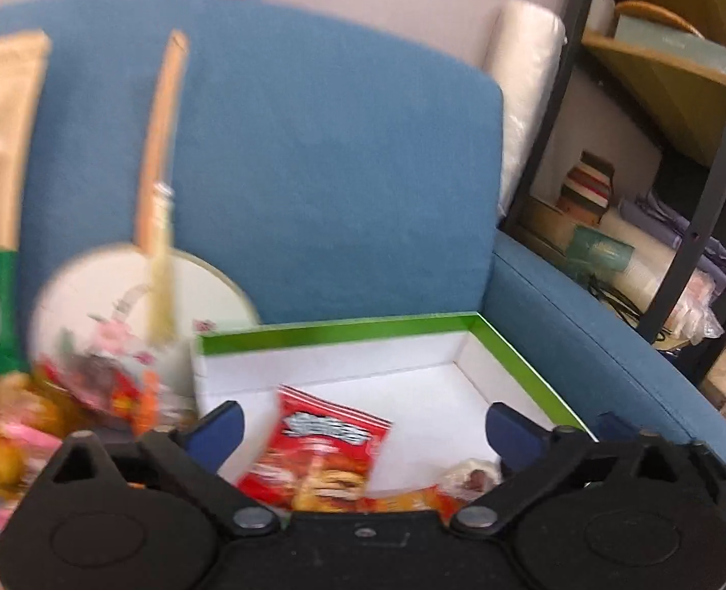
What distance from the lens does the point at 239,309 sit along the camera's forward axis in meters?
0.28

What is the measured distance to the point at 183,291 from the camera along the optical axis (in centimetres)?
25.2

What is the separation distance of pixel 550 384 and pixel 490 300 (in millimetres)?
116

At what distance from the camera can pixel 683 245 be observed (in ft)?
0.95

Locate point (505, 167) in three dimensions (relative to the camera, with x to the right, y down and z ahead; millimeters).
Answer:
(168, -152, 409)

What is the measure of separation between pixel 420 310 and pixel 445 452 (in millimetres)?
139

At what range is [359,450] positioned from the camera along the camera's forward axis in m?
0.26

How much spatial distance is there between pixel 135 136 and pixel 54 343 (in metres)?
0.16

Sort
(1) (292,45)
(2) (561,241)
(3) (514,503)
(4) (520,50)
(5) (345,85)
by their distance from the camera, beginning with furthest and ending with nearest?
(2) (561,241)
(4) (520,50)
(5) (345,85)
(1) (292,45)
(3) (514,503)

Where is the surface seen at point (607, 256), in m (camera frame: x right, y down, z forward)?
(0.364, -0.063, 0.481)

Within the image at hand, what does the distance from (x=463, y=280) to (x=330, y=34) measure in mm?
272

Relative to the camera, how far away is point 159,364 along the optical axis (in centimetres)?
26.4

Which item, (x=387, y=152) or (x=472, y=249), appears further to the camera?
(x=472, y=249)

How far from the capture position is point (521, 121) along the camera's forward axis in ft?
1.28

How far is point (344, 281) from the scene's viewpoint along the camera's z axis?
32.4 cm

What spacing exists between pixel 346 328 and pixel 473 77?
29.4 centimetres

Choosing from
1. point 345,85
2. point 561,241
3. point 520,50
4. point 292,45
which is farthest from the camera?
point 561,241

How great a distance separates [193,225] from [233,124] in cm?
8.0

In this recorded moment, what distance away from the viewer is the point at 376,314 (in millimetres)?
347

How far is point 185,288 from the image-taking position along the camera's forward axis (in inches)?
9.94

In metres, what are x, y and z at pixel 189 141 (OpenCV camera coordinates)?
(-0.125, -0.112, 0.237)

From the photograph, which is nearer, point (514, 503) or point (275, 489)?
point (514, 503)

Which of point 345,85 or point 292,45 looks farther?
point 345,85
